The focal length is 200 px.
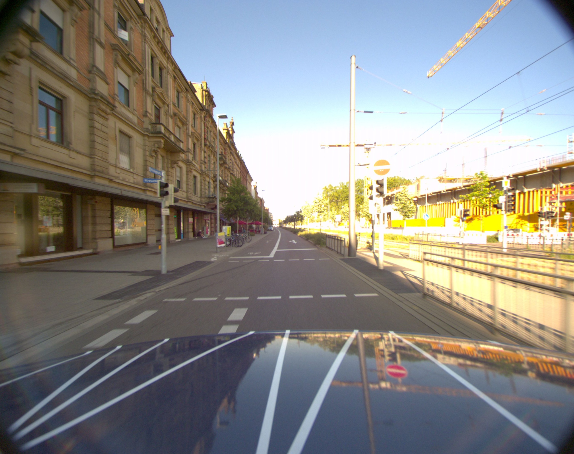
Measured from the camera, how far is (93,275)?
6954 mm

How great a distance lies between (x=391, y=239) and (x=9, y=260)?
25.2 m

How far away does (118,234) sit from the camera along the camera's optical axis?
12.3 m

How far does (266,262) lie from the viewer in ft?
32.0

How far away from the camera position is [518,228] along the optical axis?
2079 centimetres

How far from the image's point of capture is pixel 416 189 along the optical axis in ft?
148

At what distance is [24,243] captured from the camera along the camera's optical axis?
9.65 meters

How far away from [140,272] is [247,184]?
197ft

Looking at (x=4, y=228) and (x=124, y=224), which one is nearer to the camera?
(x=4, y=228)

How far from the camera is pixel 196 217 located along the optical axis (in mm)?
24975

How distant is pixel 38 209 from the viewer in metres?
8.50

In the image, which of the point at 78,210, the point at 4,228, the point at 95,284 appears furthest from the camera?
the point at 78,210

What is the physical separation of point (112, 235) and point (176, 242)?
7.38 metres

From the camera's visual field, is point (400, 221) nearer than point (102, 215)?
No

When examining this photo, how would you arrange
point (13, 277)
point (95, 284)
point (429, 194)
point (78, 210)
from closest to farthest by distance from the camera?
point (95, 284), point (13, 277), point (78, 210), point (429, 194)

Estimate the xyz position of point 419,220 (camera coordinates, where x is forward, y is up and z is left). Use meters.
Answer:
(32.11, 1.33, -20.87)

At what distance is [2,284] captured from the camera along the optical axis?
19.0 feet

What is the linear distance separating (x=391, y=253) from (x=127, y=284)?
11732 millimetres

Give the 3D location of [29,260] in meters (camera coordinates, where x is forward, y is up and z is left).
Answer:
(7.86, -1.21, 10.10)

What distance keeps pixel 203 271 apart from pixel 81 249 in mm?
7558

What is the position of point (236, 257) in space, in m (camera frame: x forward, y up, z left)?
(11.63, -1.63, 2.97)

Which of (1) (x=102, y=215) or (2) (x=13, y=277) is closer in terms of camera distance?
(2) (x=13, y=277)

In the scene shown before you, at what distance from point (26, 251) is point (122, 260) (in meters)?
3.05
